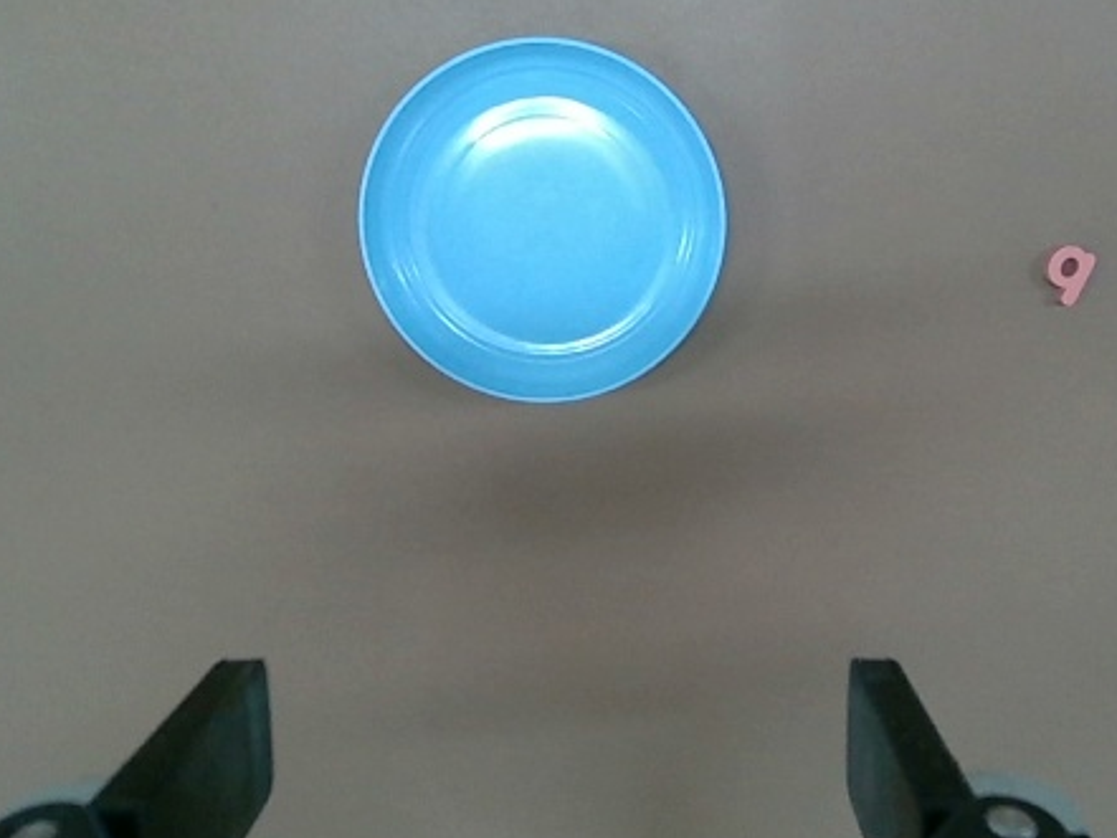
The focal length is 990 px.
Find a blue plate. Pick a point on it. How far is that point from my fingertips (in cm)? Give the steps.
Where the fingertips would meet: at (561, 680), depth ~ 16.4 cm
Blue plate: at (545, 211), depth ~ 54.6 cm
Forward = object depth - fingertip depth = 54.6 - 16.4 = 38.2 cm
Right of the fingertips ~ -3.3 cm
Down from the fingertips ~ -11.7 cm
Distance = sqrt(forward**2 + right**2 + down**2) = sqrt(38.2**2 + (-3.3)**2 + (-11.7)**2) = 40.1 cm
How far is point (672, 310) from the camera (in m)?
0.546
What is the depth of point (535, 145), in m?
0.540
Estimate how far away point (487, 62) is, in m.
0.518
